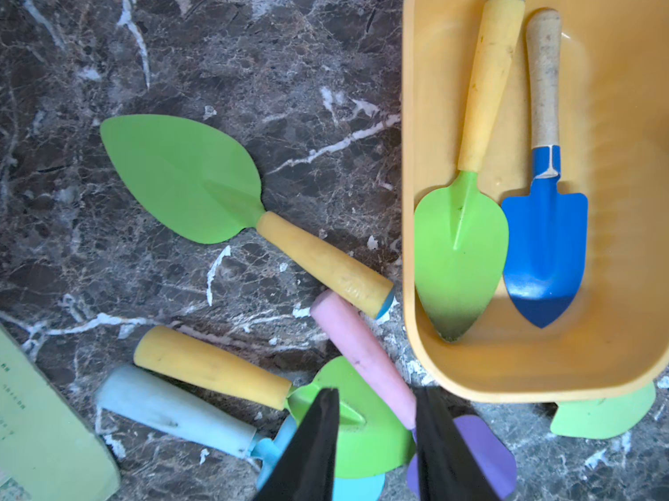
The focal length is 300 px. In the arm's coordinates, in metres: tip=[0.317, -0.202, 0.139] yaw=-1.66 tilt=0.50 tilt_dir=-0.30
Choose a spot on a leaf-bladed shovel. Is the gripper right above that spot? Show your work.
Leaf-bladed shovel: at (183, 178)
Spot straight below the gripper: (359, 319)
Error right in the image ≈ -0.119 m
Error up in the image ≈ 0.089 m
Image right, in the arm's axes = (cos(yaw), sin(yaw)) = (cos(-1.66), sin(-1.66)) = (-0.089, -0.996)
Image up, in the arm's axes = (-sin(yaw), cos(yaw)) = (0.996, -0.089)
Move = error right × image right + error up × image up = -0.119 × (-0.089, -0.996) + 0.089 × (0.996, -0.089) = (0.099, 0.111) m
Goal = tip + move = (0.317, -0.202) + (0.099, 0.111) = (0.416, -0.091) m
Length of the move = √(0.099² + 0.111²) = 0.149 m
Lined up (within 0.02 m)? 0.149 ≥ 0.02, so no
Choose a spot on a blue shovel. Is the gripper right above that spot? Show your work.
Blue shovel: at (543, 246)
Spot straight below the gripper: (359, 319)
Error right in the image ≈ 0.135 m
Error up in the image ≈ 0.045 m
Image right, in the arm's axes = (cos(yaw), sin(yaw)) = (cos(-1.66), sin(-1.66)) = (-0.089, -0.996)
Image up, in the arm's axes = (-sin(yaw), cos(yaw)) = (0.996, -0.089)
Move = error right × image right + error up × image up = 0.135 × (-0.089, -0.996) + 0.045 × (0.996, -0.089) = (0.033, -0.138) m
Goal = tip + move = (0.317, -0.202) + (0.033, -0.138) = (0.350, -0.340) m
Length of the move = √(0.033² + (-0.138)²) = 0.142 m
Lined up (within 0.02 m)? 0.142 ≥ 0.02, so no
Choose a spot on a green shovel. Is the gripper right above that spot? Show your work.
Green shovel: at (460, 246)
Spot straight below the gripper: (359, 319)
Error right in the image ≈ 0.074 m
Error up in the image ≈ 0.045 m
Image right, in the arm's axes = (cos(yaw), sin(yaw)) = (cos(-1.66), sin(-1.66)) = (-0.089, -0.996)
Image up, in the arm's axes = (-sin(yaw), cos(yaw)) = (0.996, -0.089)
Move = error right × image right + error up × image up = 0.074 × (-0.089, -0.996) + 0.045 × (0.996, -0.089) = (0.038, -0.078) m
Goal = tip + move = (0.317, -0.202) + (0.038, -0.078) = (0.355, -0.280) m
Length of the move = √(0.038² + (-0.078)²) = 0.087 m
Lined up (within 0.02 m)? 0.087 ≥ 0.02, so no
